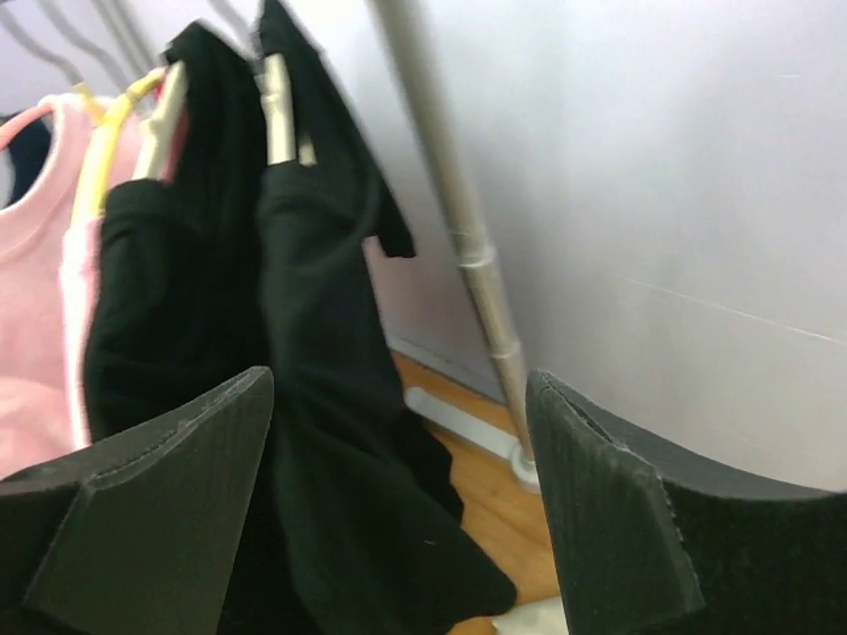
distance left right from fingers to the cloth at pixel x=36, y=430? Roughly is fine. Left 21cm
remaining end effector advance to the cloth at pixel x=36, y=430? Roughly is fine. 5cm
